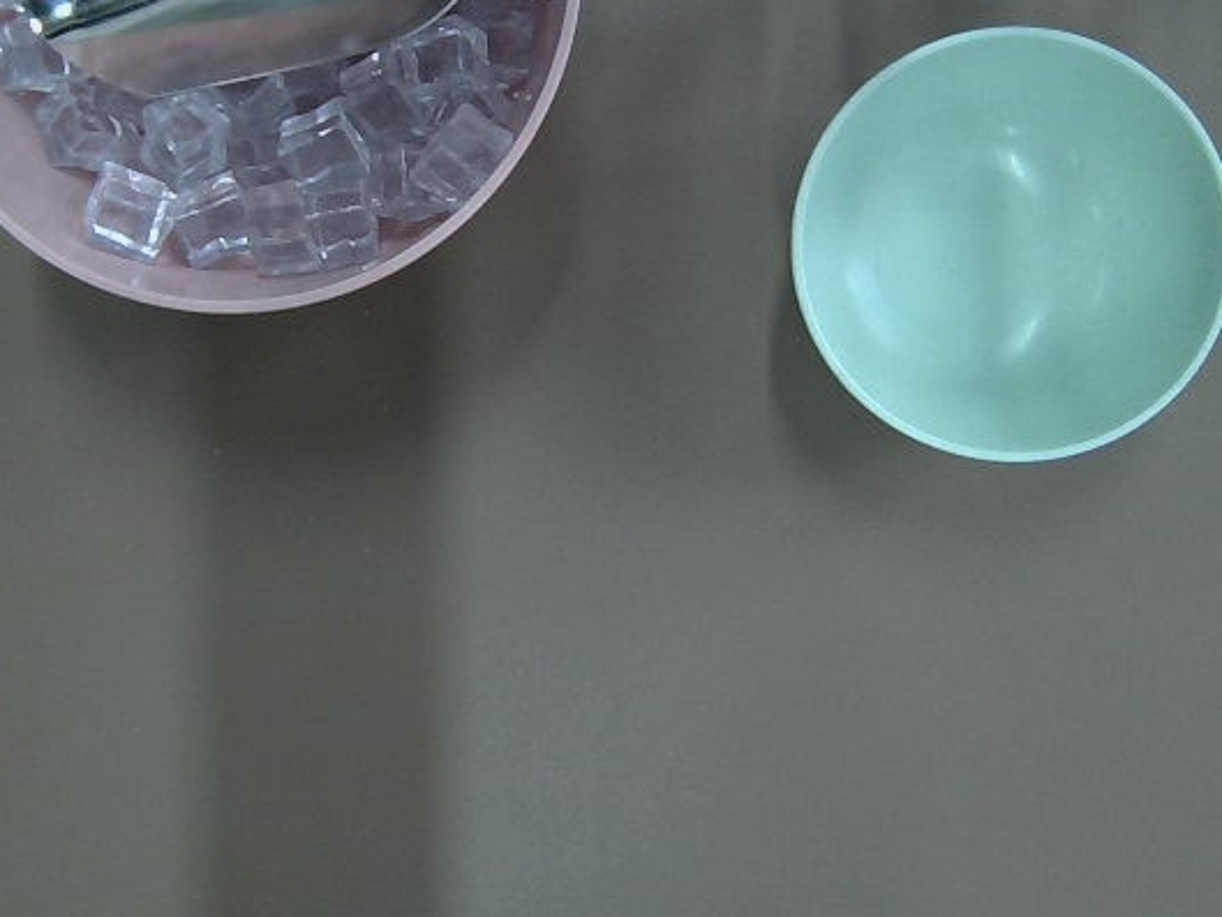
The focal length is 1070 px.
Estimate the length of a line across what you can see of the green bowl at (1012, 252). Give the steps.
Actual size: about 13.6 cm
Edge pixels: (1015, 28), (1015, 460)
Size in the image = 460 - 28 = 432 px
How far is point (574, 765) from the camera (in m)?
0.393
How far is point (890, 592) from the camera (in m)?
0.388
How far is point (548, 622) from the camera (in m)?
0.394
